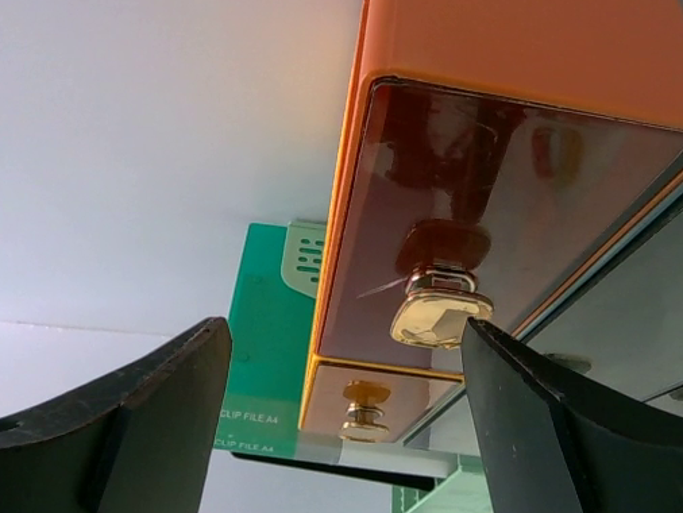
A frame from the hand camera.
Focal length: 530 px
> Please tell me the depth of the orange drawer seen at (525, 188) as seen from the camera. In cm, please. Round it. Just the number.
12
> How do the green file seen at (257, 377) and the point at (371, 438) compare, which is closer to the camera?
point at (371, 438)
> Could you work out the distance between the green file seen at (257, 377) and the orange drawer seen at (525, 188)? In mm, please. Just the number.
424
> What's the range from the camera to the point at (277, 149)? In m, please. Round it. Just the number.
0.49
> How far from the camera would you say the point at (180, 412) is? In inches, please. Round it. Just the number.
4
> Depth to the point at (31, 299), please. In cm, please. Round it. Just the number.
86
